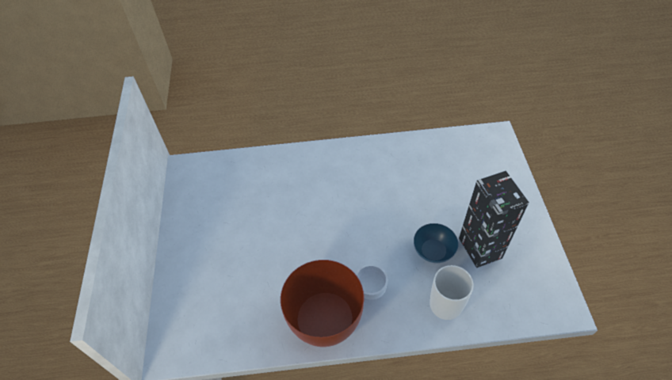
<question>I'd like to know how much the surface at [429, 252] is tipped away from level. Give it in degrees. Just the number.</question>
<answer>0</answer>
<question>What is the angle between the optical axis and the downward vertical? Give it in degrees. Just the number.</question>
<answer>36</answer>
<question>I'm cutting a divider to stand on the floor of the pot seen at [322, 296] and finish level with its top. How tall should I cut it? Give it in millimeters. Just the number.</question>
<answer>113</answer>
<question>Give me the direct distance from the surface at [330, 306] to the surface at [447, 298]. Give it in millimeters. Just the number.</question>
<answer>268</answer>
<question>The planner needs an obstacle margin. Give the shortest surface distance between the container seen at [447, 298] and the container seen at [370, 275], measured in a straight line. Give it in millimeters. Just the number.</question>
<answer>97</answer>
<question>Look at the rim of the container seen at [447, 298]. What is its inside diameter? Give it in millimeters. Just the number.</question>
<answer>76</answer>
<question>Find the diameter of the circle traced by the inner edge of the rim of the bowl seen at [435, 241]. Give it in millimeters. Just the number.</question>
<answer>102</answer>
